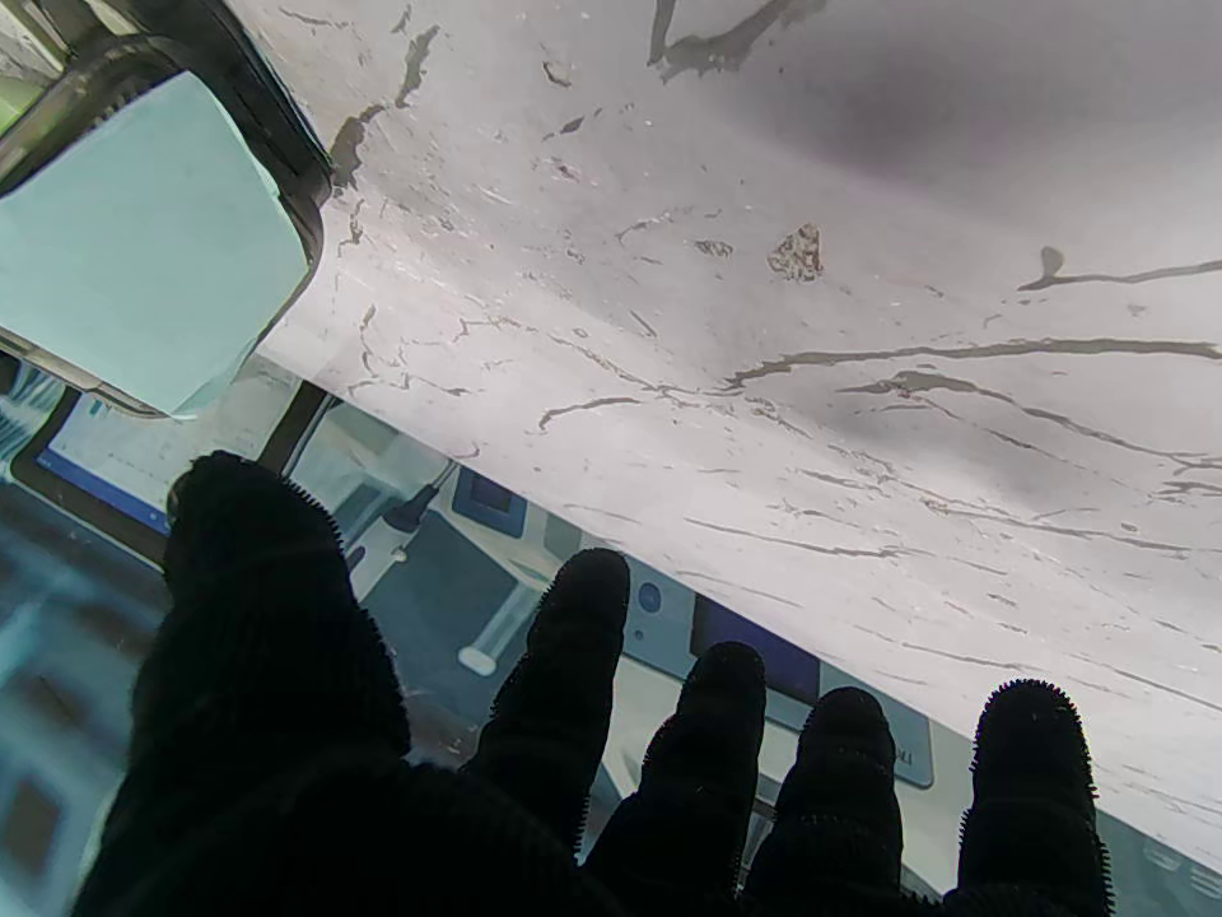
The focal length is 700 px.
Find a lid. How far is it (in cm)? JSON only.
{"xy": [124, 231], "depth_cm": 14.0}
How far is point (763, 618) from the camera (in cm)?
44.2
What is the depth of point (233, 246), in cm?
16.3
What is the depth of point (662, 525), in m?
0.366
